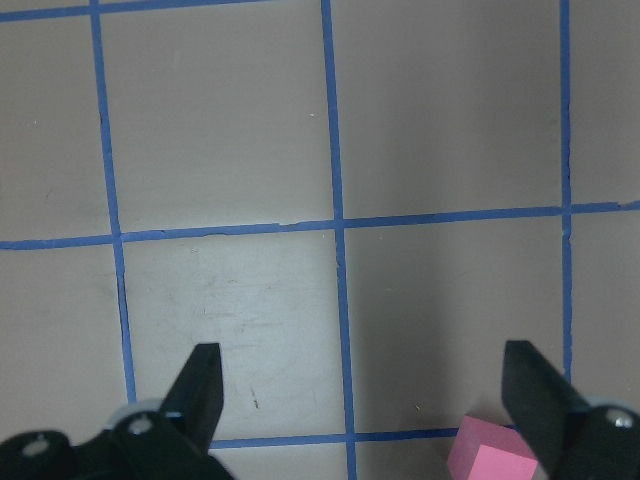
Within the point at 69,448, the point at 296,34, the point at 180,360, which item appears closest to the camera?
the point at 69,448

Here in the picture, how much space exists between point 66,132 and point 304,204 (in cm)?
26.1

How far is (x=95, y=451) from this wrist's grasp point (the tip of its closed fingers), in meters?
0.086

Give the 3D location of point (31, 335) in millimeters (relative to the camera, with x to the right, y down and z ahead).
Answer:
(-326, 107, 512)

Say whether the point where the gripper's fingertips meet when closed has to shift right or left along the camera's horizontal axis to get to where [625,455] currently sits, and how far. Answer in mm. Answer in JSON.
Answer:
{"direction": "right", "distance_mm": 43}

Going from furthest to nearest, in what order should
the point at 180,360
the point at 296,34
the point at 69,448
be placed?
the point at 180,360
the point at 296,34
the point at 69,448

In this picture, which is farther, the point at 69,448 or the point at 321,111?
the point at 321,111

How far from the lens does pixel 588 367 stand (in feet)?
1.664

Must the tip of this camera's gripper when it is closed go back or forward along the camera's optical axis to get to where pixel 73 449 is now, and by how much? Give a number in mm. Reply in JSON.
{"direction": "back", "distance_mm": 60}

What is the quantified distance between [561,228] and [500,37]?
0.208 metres

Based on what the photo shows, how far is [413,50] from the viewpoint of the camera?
18.84 inches

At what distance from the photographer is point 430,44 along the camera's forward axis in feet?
1.568

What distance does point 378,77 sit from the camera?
1.580 ft

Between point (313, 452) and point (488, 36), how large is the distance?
0.481m

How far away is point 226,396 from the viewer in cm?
51.5

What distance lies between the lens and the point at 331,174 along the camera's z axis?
49.1cm

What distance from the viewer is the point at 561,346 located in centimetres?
50.5

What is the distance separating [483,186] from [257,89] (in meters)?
0.256

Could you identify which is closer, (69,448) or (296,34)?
(69,448)

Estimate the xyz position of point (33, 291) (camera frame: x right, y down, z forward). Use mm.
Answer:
(-320, 58, 507)

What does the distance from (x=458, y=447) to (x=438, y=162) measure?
305 millimetres

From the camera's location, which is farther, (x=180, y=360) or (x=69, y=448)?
(x=180, y=360)

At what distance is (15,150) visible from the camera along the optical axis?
0.493 meters

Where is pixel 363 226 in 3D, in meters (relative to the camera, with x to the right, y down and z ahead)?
(0.037, -0.013, 0.496)

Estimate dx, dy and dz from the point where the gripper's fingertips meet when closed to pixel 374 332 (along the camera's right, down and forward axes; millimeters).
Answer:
(39, 63, 347)

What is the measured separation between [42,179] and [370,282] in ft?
1.199

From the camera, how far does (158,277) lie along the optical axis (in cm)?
50.4
